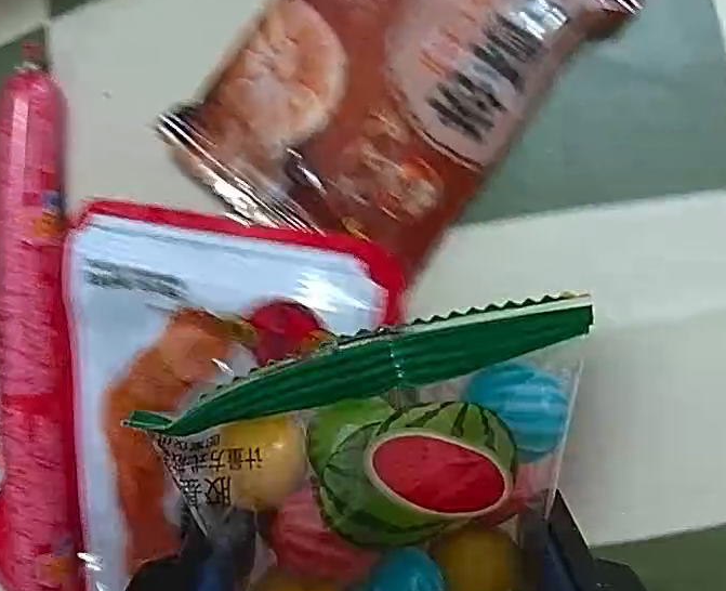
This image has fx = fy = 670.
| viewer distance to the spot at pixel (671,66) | 13 cm |
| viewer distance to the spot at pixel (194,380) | 13 cm |
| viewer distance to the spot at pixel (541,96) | 13 cm |
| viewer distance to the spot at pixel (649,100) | 13 cm |
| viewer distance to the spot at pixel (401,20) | 13 cm |
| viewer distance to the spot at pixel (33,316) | 14 cm |
